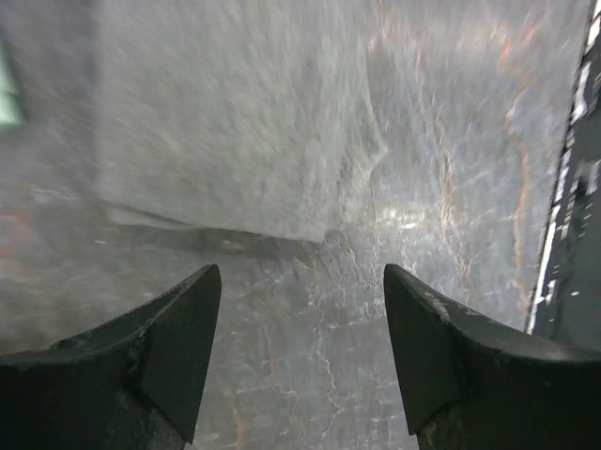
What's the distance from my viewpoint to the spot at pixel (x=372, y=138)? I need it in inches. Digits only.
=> 7.6
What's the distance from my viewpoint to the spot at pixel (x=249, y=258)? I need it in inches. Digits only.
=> 8.2
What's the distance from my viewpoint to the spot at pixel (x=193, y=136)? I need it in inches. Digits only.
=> 6.6
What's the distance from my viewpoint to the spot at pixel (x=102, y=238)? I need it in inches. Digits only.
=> 8.0
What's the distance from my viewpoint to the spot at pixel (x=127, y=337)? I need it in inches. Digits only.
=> 3.1
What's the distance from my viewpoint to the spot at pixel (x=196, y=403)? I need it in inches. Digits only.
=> 4.6
